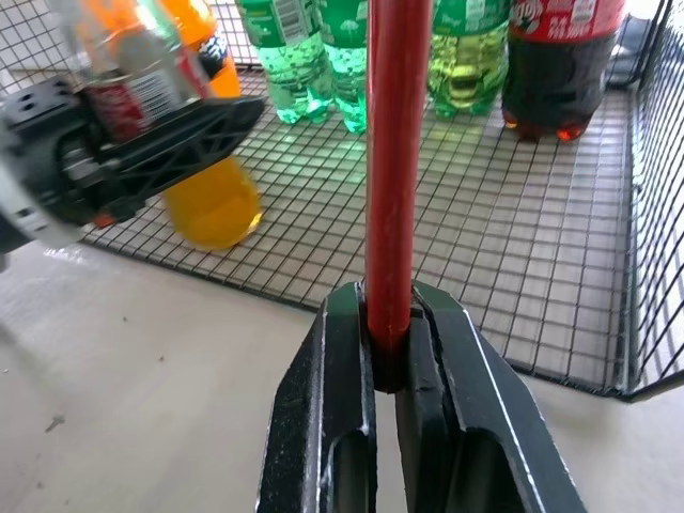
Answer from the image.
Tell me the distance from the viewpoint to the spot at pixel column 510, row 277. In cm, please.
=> 21.0 cm.
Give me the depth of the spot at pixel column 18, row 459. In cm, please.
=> 19.3 cm.
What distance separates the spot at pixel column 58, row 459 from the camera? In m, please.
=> 0.189 m.
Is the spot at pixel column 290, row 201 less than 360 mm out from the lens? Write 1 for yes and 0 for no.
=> 1
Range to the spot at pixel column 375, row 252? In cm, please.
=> 6.6 cm.
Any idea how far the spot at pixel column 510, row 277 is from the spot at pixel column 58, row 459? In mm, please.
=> 230 mm.
